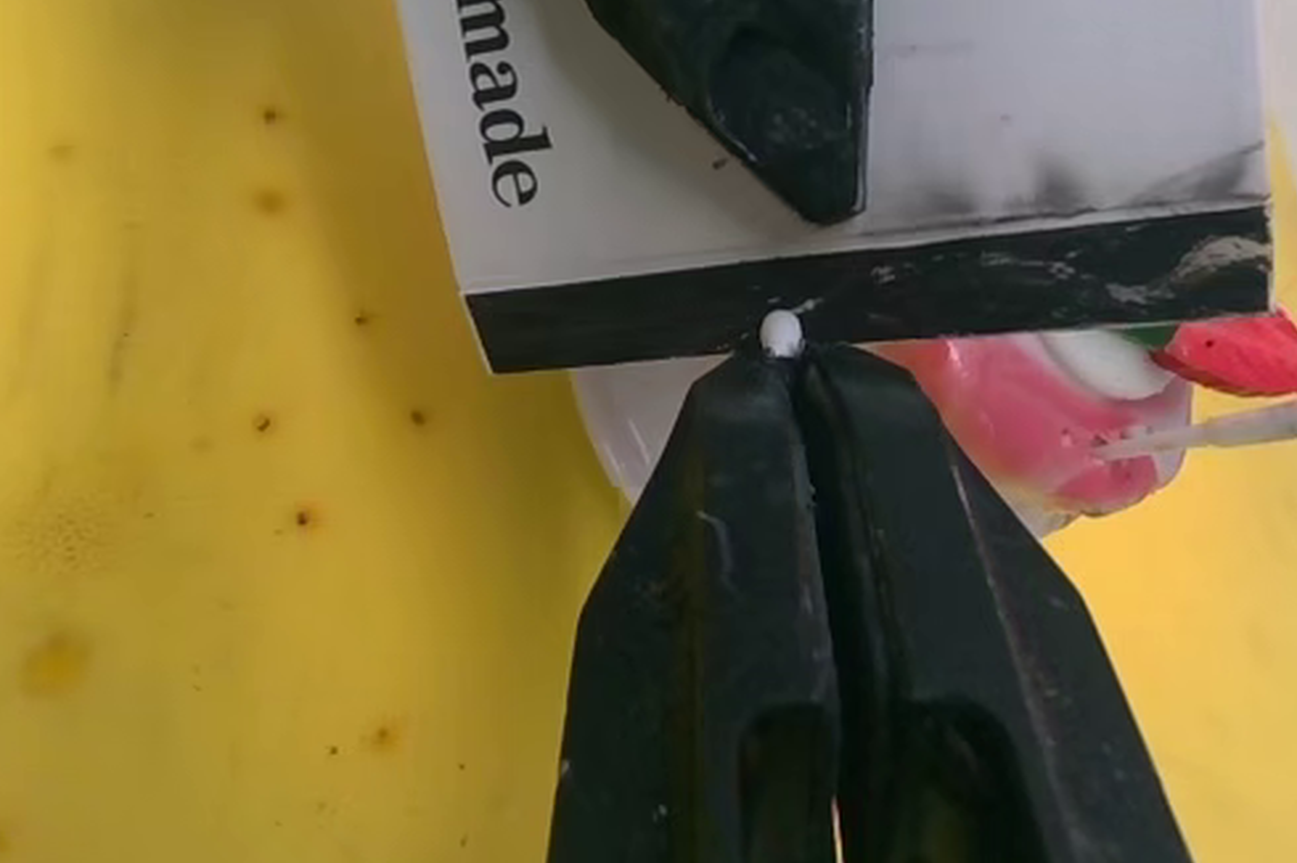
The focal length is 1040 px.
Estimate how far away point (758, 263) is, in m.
0.10
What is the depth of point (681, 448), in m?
0.09
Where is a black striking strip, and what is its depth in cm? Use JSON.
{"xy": [1189, 263], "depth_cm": 9.3}
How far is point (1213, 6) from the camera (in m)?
0.09
